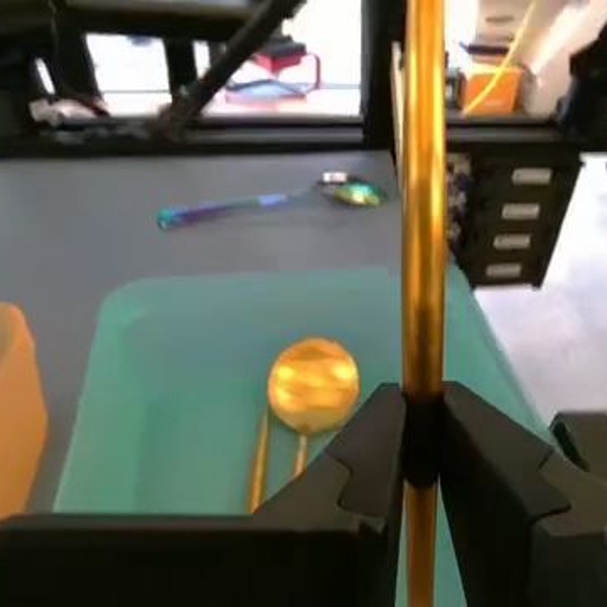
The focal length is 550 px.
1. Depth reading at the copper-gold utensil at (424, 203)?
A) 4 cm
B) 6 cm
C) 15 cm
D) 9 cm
D) 9 cm
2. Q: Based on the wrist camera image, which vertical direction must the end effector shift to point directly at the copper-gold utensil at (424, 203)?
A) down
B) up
B) up
